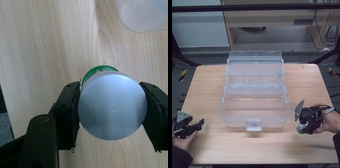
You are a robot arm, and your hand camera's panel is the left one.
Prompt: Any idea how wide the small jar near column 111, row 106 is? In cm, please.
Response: about 4.0 cm

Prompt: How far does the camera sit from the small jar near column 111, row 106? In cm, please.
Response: about 8.5 cm

